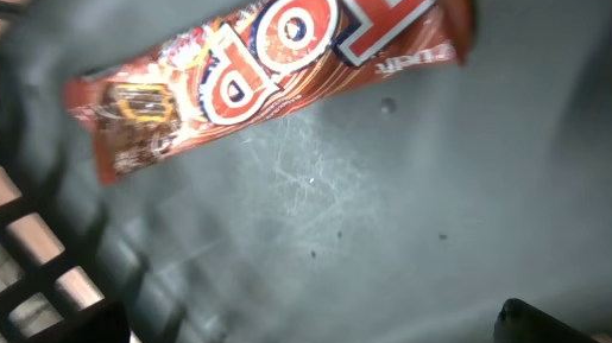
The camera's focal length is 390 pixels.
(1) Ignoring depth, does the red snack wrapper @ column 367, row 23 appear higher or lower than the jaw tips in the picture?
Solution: higher
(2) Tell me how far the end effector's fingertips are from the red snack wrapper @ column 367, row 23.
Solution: approx 10 cm
